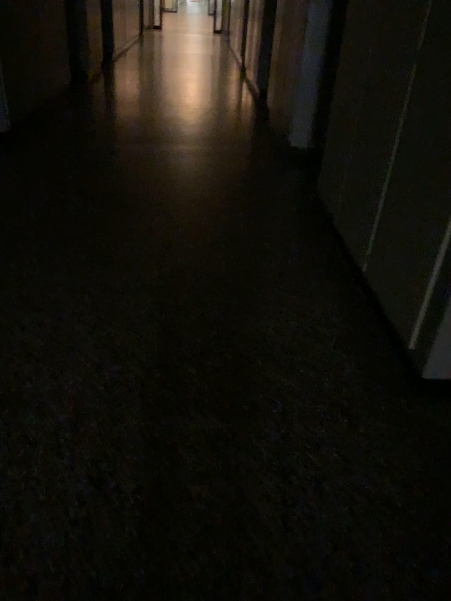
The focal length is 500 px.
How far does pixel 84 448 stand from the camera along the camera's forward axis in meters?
1.67

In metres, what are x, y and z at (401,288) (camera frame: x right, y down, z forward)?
(0.75, -0.02, 2.11)

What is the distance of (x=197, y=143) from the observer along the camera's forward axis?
16.3 ft

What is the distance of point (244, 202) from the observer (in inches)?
148

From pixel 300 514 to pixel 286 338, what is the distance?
91cm

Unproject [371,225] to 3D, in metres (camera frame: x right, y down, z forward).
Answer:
(0.73, -0.34, 2.48)

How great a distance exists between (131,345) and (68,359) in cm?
27

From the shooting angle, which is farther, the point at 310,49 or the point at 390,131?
the point at 310,49

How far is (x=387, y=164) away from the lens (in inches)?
90.5

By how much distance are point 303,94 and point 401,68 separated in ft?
8.67

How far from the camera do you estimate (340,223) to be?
299cm

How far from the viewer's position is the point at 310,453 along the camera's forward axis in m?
1.72

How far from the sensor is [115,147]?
467cm

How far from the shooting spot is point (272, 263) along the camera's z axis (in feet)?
9.59

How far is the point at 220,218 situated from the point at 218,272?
2.56 ft

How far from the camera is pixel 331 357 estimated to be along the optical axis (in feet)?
7.18

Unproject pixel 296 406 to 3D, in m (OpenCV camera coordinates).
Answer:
(0.27, 0.43, 1.91)

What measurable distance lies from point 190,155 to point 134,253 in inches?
79.6

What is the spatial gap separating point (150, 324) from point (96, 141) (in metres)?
3.11
